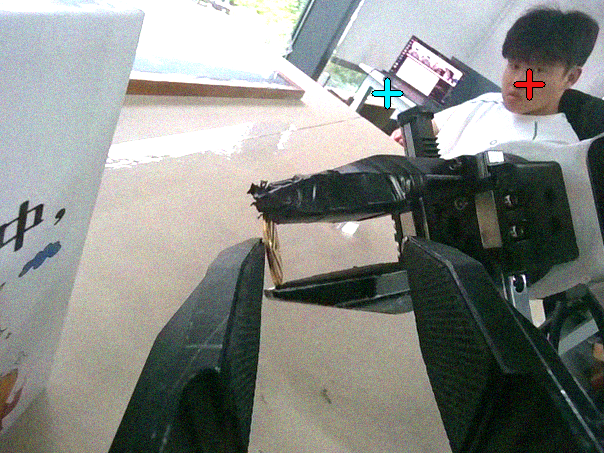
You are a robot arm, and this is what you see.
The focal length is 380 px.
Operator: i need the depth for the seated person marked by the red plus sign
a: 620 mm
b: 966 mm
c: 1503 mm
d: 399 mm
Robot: b: 966 mm
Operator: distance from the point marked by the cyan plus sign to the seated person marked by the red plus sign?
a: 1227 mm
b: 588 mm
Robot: b: 588 mm
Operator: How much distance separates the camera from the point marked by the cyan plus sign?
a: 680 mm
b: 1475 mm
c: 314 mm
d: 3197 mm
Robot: b: 1475 mm
